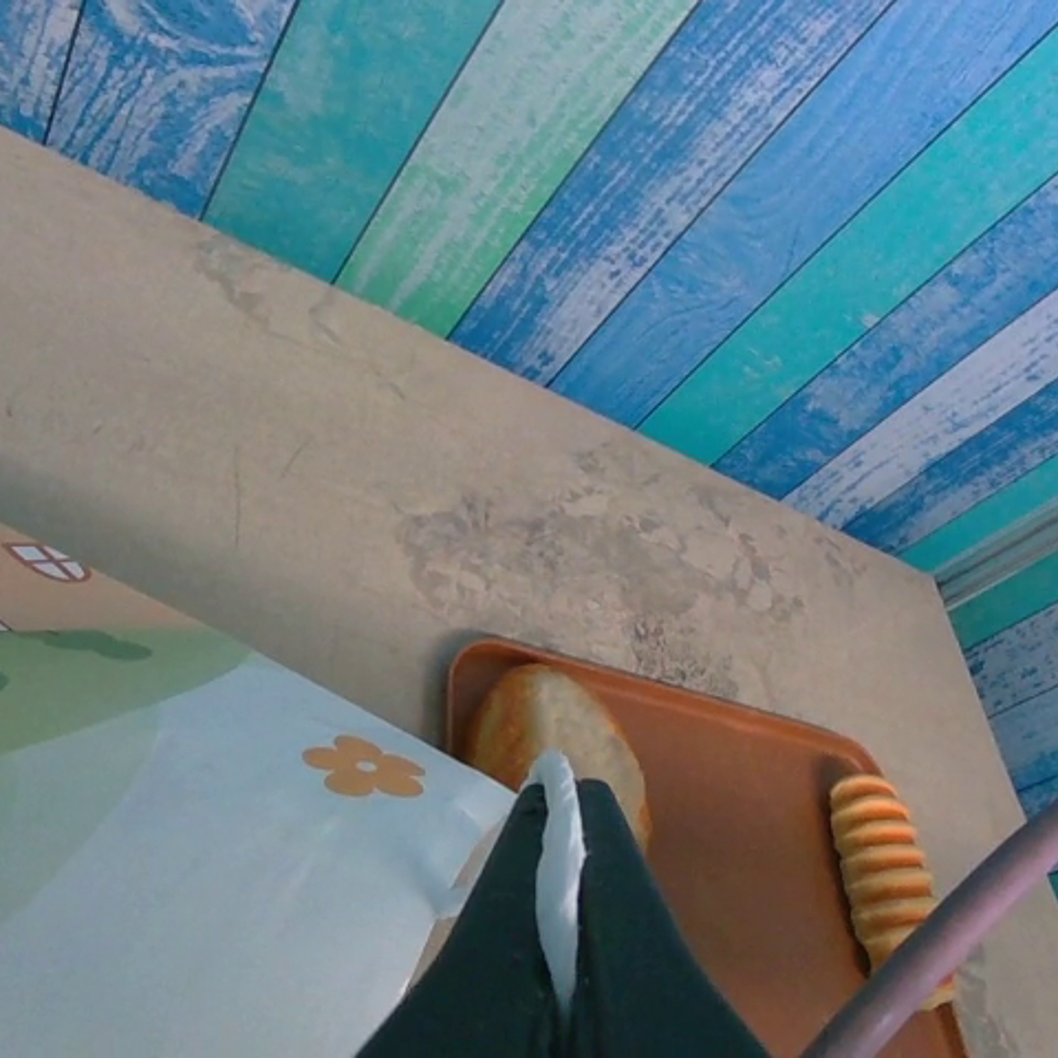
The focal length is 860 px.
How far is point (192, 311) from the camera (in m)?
0.50
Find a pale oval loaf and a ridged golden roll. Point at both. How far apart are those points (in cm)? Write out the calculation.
Pale oval loaf: pixel (538, 710), depth ~ 43.2 cm
Ridged golden roll: pixel (887, 876), depth ~ 54.9 cm
Gap in the image plane ~ 25.7 cm
Depth gap = 54.9 - 43.2 = 11.7 cm
Distance = sqrt(gap in the image plane**2 + depth gap**2) = sqrt(25.7**2 + 11.7**2) = 28.2 cm
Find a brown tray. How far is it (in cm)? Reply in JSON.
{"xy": [739, 776], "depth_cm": 56.8}
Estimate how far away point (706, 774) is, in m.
0.55
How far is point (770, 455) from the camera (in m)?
0.80
